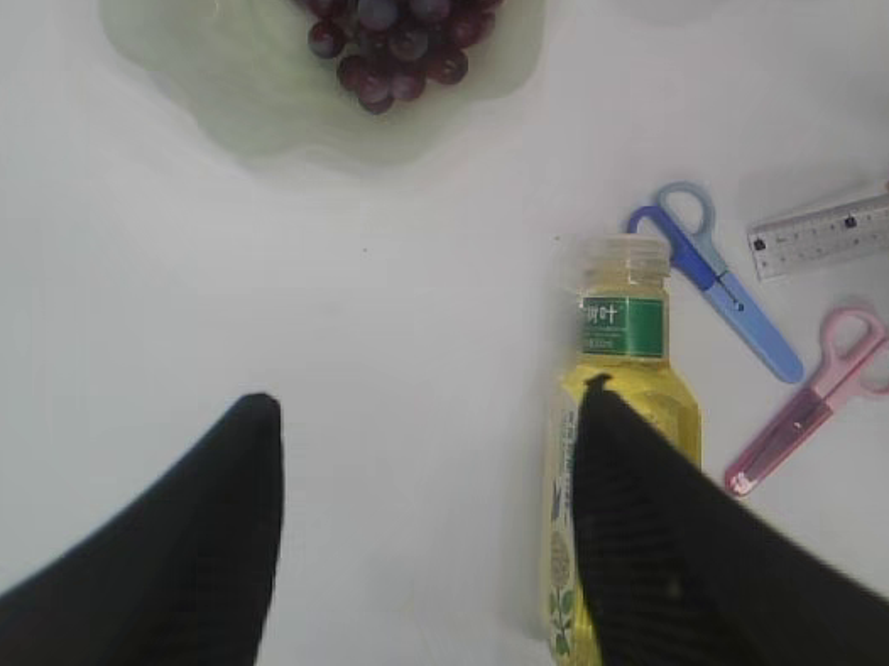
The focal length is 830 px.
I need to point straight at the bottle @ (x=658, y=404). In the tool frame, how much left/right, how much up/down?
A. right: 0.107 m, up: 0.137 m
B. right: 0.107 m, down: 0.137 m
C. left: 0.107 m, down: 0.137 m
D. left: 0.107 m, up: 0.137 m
B.
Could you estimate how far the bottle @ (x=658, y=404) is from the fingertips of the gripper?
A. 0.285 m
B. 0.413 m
A.
